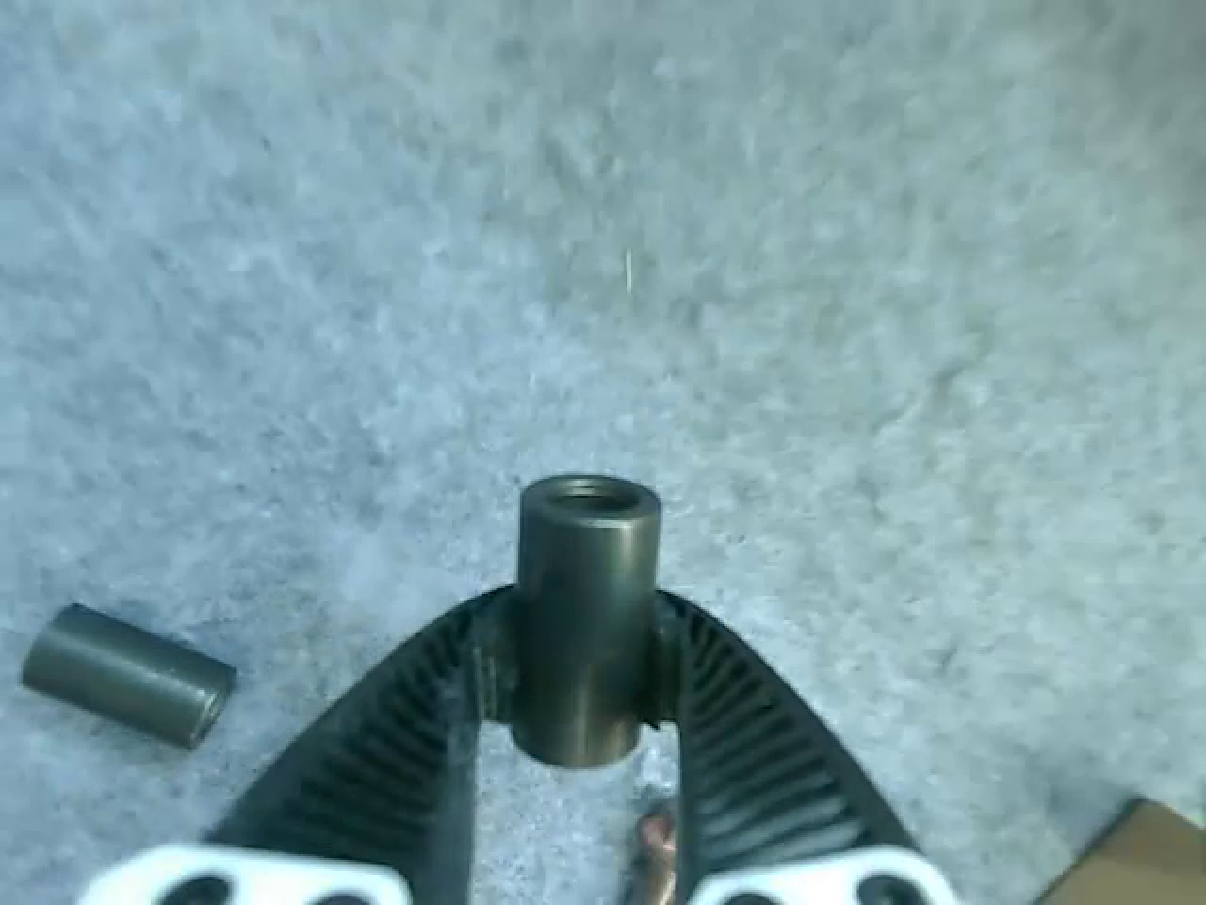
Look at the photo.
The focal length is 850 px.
Operator: Across, is the dark metal sleeve at x=89, y=660 bigger than 4 centimeters?
a) No
b) Yes
Robot: a
Operator: What distance separates the dark metal sleeve at x=89, y=660 from the camera?
a) 9.5 centimeters
b) 16.2 centimeters
Robot: b
